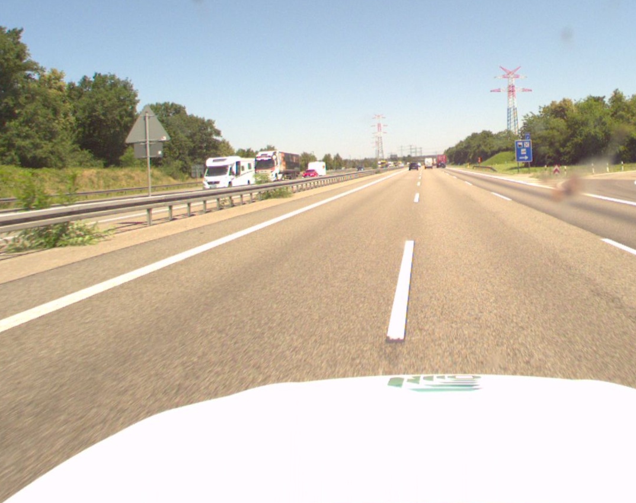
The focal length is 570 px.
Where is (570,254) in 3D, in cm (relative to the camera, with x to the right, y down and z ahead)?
(406, 9, 876)

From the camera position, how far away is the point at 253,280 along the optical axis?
8.06 meters

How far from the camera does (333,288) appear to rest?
23.8 feet

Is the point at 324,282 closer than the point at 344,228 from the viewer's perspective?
Yes

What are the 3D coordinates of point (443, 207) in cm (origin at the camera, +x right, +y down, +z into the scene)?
(419, -139, 1859)

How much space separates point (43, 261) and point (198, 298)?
15.0 ft

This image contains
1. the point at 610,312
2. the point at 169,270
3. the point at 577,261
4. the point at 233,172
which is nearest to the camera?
the point at 610,312

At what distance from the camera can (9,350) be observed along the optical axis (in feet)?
18.4

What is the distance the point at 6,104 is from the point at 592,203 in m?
75.3

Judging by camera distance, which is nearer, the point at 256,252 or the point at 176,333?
the point at 176,333

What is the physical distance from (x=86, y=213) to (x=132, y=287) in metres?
6.19

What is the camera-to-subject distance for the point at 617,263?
784 cm

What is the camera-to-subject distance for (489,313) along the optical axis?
18.7ft

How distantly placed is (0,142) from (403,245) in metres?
75.3

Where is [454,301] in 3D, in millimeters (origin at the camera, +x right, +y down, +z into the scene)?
(1530, 534, 6291)

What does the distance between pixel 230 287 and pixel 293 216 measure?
9.48 metres

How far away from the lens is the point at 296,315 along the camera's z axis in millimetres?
6083

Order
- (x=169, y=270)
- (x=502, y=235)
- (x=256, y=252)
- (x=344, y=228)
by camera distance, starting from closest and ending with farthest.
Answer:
(x=169, y=270), (x=256, y=252), (x=502, y=235), (x=344, y=228)

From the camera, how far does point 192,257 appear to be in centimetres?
1022

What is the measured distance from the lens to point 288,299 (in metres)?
6.77

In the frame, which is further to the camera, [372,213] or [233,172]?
[233,172]

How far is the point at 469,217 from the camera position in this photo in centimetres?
1525

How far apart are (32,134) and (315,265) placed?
244ft
